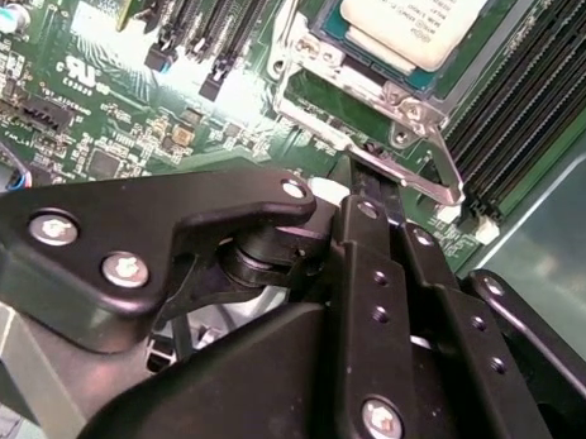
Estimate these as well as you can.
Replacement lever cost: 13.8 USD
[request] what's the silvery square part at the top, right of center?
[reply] a CPU in its socket
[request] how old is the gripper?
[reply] can't tell from the photo
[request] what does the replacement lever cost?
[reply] 13.8 USD
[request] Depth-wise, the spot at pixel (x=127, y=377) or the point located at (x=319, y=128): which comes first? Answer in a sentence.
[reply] Of the spot at pixel (x=127, y=377) and the point located at (x=319, y=128), the lower depth value goes to the spot at pixel (x=127, y=377).
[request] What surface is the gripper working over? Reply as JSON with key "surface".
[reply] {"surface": "green circuit board"}
